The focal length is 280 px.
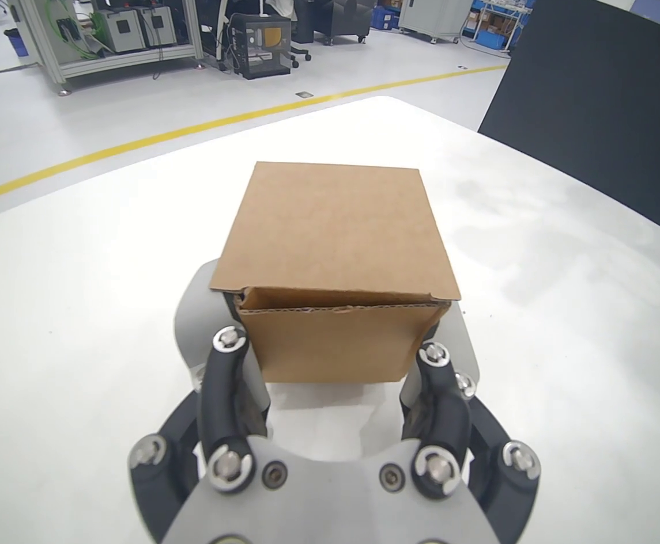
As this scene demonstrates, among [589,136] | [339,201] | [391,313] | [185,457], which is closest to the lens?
[185,457]

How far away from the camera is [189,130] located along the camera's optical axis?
1656 millimetres

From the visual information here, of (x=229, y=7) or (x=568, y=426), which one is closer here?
(x=568, y=426)

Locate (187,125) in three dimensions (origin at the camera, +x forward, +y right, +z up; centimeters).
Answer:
(170.1, -88.3, 91.2)

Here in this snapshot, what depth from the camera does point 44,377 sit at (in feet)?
0.492

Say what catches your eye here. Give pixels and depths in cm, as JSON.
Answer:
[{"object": "bench", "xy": [87, 321], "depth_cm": 17.7}, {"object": "cardboard carton", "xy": [332, 236], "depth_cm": 11.2}]

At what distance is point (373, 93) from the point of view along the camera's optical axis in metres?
2.449

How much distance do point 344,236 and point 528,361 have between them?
16.9 cm

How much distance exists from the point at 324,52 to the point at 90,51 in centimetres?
236.0

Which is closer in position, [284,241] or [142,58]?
[284,241]

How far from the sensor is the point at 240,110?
1917 millimetres

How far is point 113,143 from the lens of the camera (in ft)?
4.884

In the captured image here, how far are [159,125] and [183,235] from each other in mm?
1900

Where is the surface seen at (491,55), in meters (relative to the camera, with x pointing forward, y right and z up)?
(4.448, 2.690, 3.625)

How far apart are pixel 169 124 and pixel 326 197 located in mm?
2042

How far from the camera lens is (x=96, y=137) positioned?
152.1 cm

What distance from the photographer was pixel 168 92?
2010 mm

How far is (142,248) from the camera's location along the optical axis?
0.732 feet
